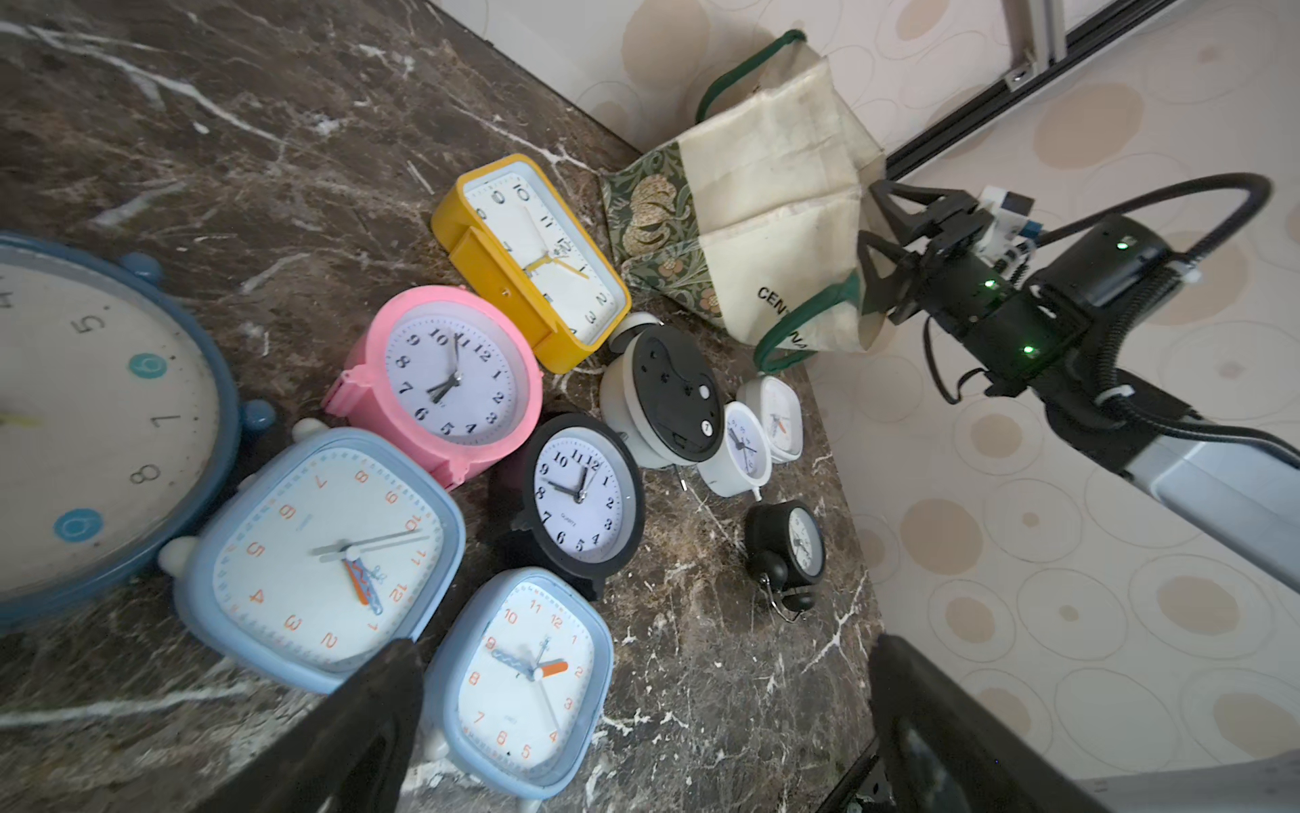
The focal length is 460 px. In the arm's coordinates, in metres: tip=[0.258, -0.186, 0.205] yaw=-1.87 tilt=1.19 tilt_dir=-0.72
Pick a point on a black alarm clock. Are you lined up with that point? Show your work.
Black alarm clock: at (566, 495)
Where the gripper would land, going straight down: (348, 684)
Offset right in the image ~ 0.092 m
Offset up in the image ~ 0.104 m
Image right, in the arm's axes = (cos(yaw), sin(yaw)) = (cos(-1.87), sin(-1.87)) = (-0.295, -0.956)
Image up, in the arm's axes = (-sin(yaw), cos(yaw)) = (0.956, -0.295)
Move = offset right * image right + offset up * image up = 0.092 * (-0.295, -0.956) + 0.104 * (0.956, -0.295) = (0.072, -0.119) m
Target = tip + move = (0.258, -0.186) + (0.072, -0.119) = (0.330, -0.305) m
Distance to move = sqrt(0.072**2 + (-0.119)**2) = 0.139 m
Lined up (within 0.02 m)? 0.139 >= 0.02, so no
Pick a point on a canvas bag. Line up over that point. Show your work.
Canvas bag: at (738, 213)
Where the gripper would land, going straight down: (348, 684)
Offset right in the image ~ 0.195 m
Offset up in the image ~ 0.376 m
Image right, in the arm's axes = (cos(yaw), sin(yaw)) = (cos(-1.87), sin(-1.87)) = (-0.295, -0.956)
Image up, in the arm's axes = (-sin(yaw), cos(yaw)) = (0.956, -0.295)
Move = offset right * image right + offset up * image up = 0.195 * (-0.295, -0.956) + 0.376 * (0.956, -0.295) = (0.302, -0.297) m
Target = tip + move = (0.258, -0.186) + (0.302, -0.297) = (0.560, -0.483) m
Distance to move = sqrt(0.302**2 + (-0.297)**2) = 0.424 m
Already lined up (within 0.02 m)? 0.424 >= 0.02, so no
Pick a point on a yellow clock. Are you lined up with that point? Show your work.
Yellow clock: at (508, 230)
Where the gripper would land, going straight down: (348, 684)
Offset right in the image ~ 0.014 m
Offset up in the image ~ 0.277 m
Image right, in the arm's axes = (cos(yaw), sin(yaw)) = (cos(-1.87), sin(-1.87)) = (-0.295, -0.956)
Image up, in the arm's axes = (-sin(yaw), cos(yaw)) = (0.956, -0.295)
Move = offset right * image right + offset up * image up = 0.014 * (-0.295, -0.956) + 0.277 * (0.956, -0.295) = (0.261, -0.095) m
Target = tip + move = (0.258, -0.186) + (0.261, -0.095) = (0.519, -0.281) m
Distance to move = sqrt(0.261**2 + (-0.095)**2) = 0.278 m
Lined up (within 0.02 m)? 0.278 >= 0.02, so no
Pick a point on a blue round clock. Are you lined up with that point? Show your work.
Blue round clock: at (124, 413)
Where the gripper would land, going straight down: (348, 684)
Offset right in the image ~ -0.109 m
Offset up in the image ~ 0.079 m
Image right, in the arm's axes = (cos(yaw), sin(yaw)) = (cos(-1.87), sin(-1.87)) = (-0.295, -0.956)
Image up, in the arm's axes = (-sin(yaw), cos(yaw)) = (0.956, -0.295)
Move = offset right * image right + offset up * image up = -0.109 * (-0.295, -0.956) + 0.079 * (0.956, -0.295) = (0.108, 0.081) m
Target = tip + move = (0.258, -0.186) + (0.108, 0.081) = (0.366, -0.105) m
Distance to move = sqrt(0.108**2 + 0.081**2) = 0.135 m
Lined up (within 0.02 m)? 0.135 >= 0.02, so no
